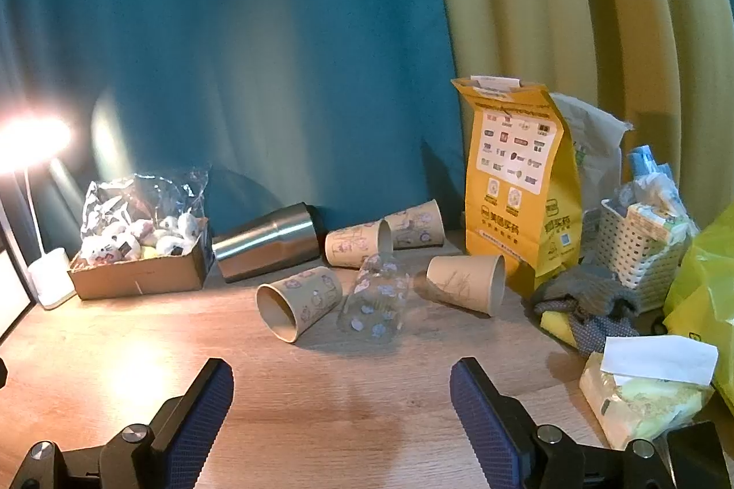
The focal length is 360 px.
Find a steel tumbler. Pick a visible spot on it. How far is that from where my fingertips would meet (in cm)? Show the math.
Where the fingertips would meet: at (346, 364), depth: about 12.9 cm
Steel tumbler: at (266, 240), depth: about 50.0 cm
Forward = object depth - fingertip depth = 50.0 - 12.9 = 37.1 cm
Right of the fingertips: about -11.1 cm
Down from the fingertips: about -7.4 cm
Distance = sqrt(forward^2 + right^2 + down^2) = sqrt(37.1^2 + (-11.1)^2 + (-7.4)^2) = 39.4 cm
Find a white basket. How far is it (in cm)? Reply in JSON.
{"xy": [634, 258], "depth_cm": 29.7}
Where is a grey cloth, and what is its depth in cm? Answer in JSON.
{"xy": [583, 293], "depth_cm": 29.8}
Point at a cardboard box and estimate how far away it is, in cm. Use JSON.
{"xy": [139, 272], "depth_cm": 48.2}
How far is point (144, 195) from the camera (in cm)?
50.9
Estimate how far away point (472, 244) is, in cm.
48.6
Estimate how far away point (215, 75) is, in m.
0.45
